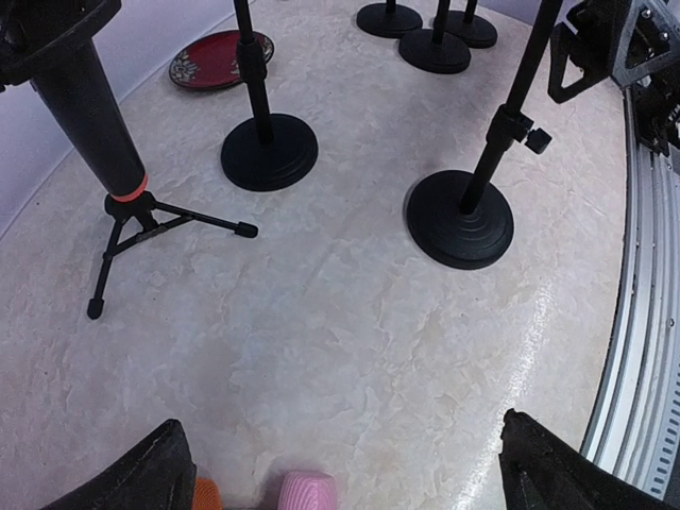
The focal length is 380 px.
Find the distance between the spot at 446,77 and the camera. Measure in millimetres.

483

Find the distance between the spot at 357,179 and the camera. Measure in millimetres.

393

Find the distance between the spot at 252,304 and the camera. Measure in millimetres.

330

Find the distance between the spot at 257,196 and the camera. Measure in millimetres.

384

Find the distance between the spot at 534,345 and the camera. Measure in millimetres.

310

